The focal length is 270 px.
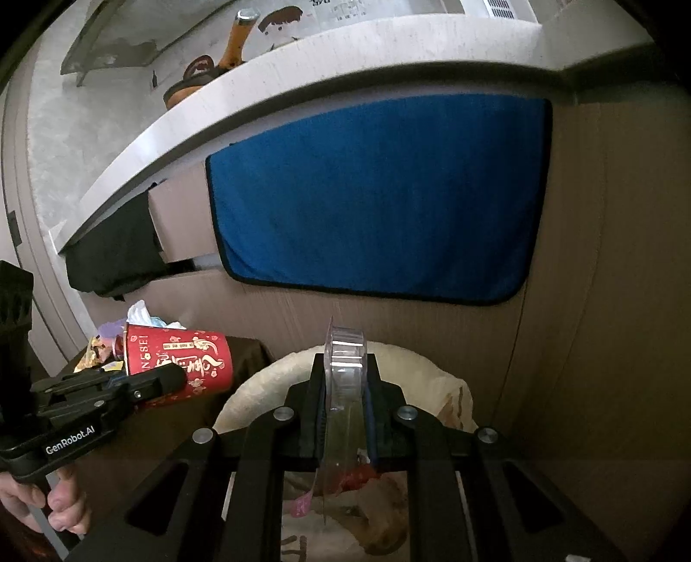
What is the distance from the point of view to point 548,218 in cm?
19.5

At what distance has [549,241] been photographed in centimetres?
20.4

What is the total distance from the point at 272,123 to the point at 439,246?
0.217 m

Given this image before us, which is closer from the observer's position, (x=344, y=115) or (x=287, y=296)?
(x=344, y=115)

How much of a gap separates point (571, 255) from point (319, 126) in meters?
0.280

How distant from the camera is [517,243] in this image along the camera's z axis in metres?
0.218

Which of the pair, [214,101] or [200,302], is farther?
[200,302]

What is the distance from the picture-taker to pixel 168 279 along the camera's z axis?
39.8 cm

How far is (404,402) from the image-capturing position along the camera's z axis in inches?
3.35

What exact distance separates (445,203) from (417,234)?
4.1 cm

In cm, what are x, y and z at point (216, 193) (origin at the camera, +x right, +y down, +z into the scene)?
(-15.2, -11.9, 27.5)

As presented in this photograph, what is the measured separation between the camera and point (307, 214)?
264mm

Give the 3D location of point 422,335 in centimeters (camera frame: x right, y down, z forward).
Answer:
(9.5, 5.1, 30.9)

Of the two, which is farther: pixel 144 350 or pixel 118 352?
pixel 118 352

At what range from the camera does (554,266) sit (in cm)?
21.2

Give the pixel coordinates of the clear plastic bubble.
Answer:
(346, 359)

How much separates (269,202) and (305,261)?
0.077 m

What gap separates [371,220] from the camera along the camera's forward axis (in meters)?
0.250
